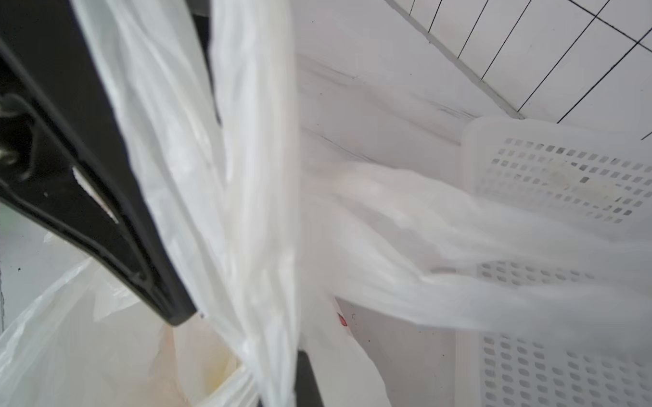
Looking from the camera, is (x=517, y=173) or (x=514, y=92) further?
(x=514, y=92)

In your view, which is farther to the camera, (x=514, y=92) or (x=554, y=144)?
(x=514, y=92)

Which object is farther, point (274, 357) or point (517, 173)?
point (517, 173)

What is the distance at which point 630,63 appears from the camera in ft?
1.361

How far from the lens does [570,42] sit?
1.485 feet

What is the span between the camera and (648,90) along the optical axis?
412 millimetres

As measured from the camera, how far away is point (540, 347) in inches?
14.77

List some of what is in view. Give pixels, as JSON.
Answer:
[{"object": "bag handle", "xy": [249, 250]}]

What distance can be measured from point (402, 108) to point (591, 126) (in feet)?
0.801

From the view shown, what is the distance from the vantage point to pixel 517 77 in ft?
1.741

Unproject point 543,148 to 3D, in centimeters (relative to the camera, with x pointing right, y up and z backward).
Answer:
(23.1, 5.7, -37.4)

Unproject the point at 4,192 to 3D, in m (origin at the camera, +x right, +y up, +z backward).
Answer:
(-0.094, 0.003, -0.083)

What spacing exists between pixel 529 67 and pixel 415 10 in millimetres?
241

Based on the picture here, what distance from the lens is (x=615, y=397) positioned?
36.2 centimetres

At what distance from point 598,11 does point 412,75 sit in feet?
0.748

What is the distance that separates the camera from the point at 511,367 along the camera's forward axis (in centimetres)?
36.1

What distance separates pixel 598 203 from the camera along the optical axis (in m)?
0.409

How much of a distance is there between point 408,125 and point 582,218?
23.5 cm
